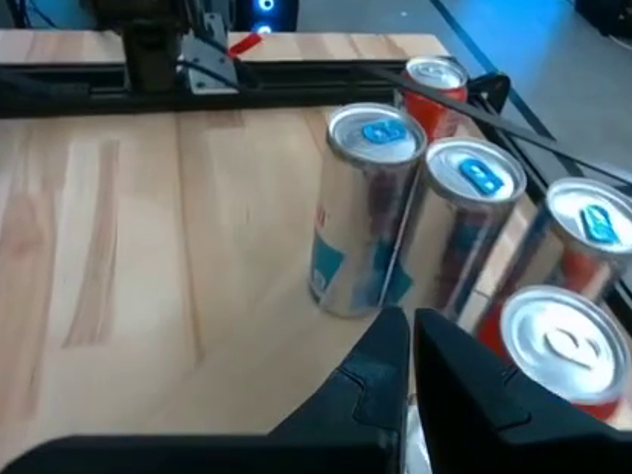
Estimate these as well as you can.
A grasp on the blue-and-silver can at column 373, row 136 requires a jaw opening of about 0.05 m.
The span of the blue-and-silver can at column 373, row 136 along its longest direction is 0.14 m.
Depth comparison of the blue-and-silver can at column 373, row 136 and the silver lid at column 561, row 334: the farther is the blue-and-silver can.
The range from the camera to the red can at column 434, row 72 is 0.44 m.
